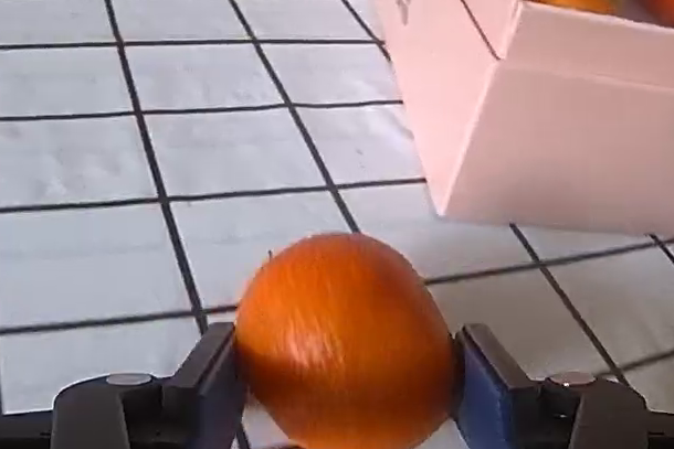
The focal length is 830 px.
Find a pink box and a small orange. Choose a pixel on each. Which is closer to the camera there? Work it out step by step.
Pink box: at (540, 115), depth: about 21.0 cm
Small orange: at (344, 343), depth: about 12.8 cm
Compare the depths: 12.8 < 21.0
Answer: small orange
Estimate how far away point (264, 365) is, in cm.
13.1
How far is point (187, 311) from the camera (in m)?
0.182
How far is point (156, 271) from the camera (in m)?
0.189
